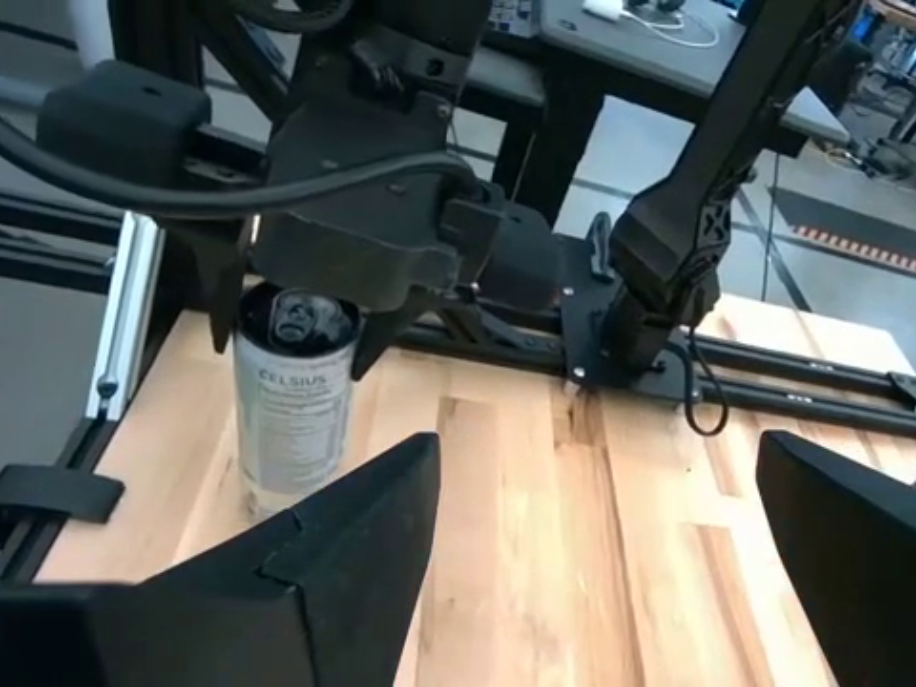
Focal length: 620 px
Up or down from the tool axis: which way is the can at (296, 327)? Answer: Move down.
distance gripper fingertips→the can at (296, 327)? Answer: That's about 213 millimeters.
